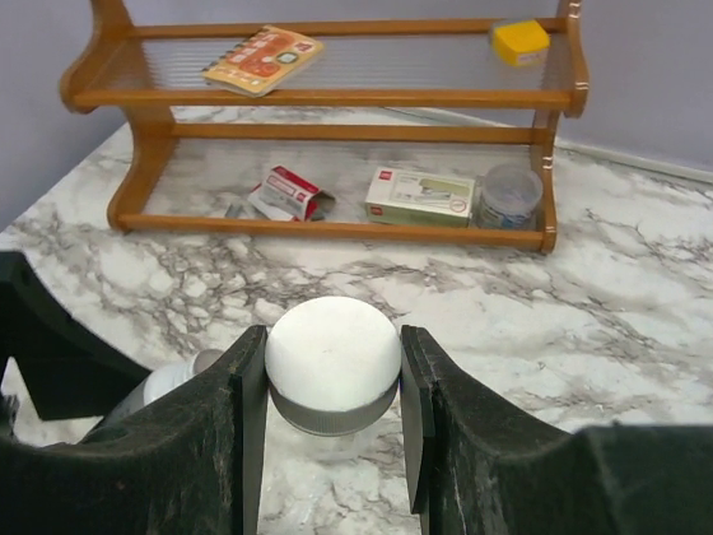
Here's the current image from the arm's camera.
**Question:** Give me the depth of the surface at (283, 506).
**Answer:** 15.5 inches

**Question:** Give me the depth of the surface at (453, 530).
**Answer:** 3.3 inches

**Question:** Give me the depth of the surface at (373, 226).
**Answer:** 20.8 inches

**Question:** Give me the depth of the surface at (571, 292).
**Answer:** 19.2 inches

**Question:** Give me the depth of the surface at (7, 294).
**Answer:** 7.8 inches

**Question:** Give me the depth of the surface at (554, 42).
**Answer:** 18.7 inches

